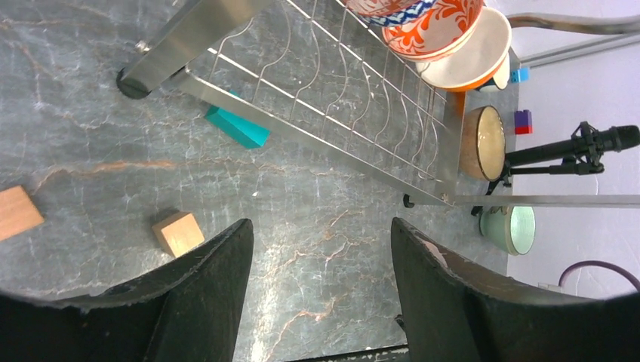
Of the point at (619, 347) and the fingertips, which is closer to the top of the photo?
The fingertips.
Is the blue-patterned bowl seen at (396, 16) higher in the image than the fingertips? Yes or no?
Yes.
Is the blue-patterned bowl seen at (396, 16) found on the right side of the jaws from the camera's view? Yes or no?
Yes.
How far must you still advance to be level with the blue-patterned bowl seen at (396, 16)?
Approximately 241 mm.
